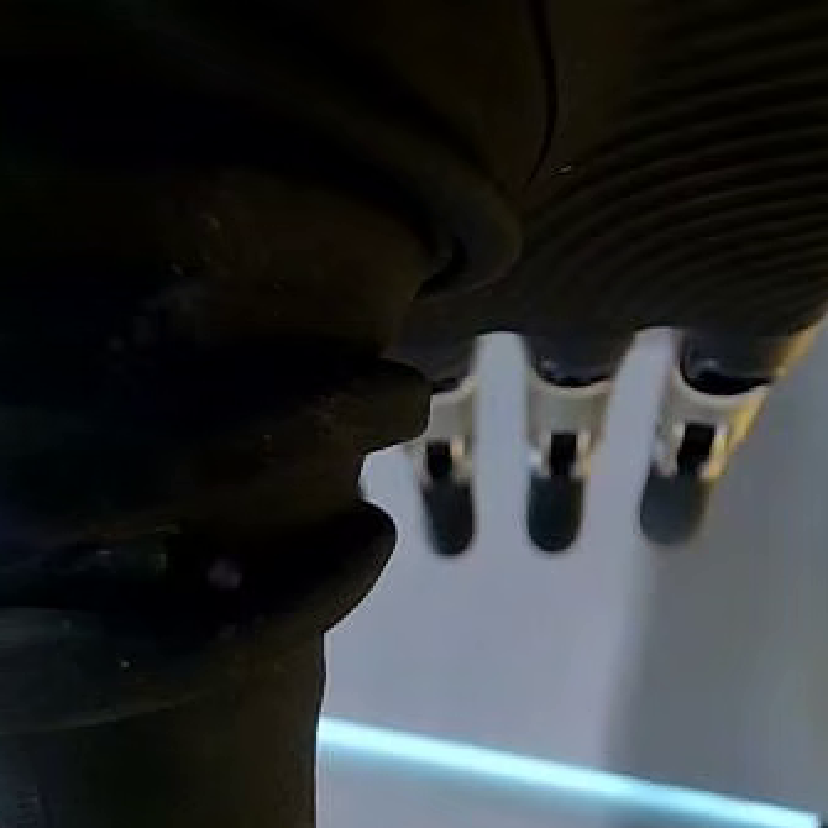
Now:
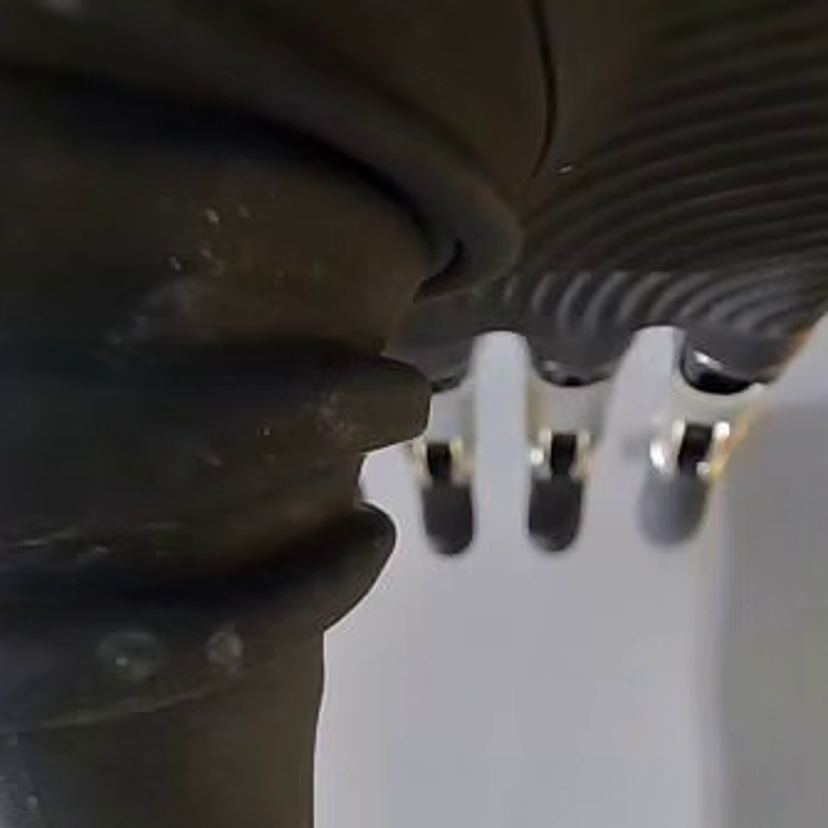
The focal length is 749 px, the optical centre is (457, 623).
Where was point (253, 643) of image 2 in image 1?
on the gripper
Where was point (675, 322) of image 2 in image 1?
on the gripper
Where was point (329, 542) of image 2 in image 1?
on the gripper
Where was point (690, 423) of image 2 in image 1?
on the gripper
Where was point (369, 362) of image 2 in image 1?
on the gripper
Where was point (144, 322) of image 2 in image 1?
on the gripper
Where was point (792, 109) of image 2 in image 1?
on the gripper
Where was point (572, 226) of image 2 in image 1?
on the gripper
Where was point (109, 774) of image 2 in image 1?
on the gripper
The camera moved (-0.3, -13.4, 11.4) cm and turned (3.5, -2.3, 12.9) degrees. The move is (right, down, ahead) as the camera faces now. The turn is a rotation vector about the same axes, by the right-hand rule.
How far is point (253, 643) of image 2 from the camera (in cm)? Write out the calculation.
In image 1: it moves with the camera, so can't triangulate
Estimated depth ≈ 6.5 cm
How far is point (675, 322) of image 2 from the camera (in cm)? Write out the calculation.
In image 1: it moves with the camera, so can't triangulate
Estimated depth ≈ 10.4 cm
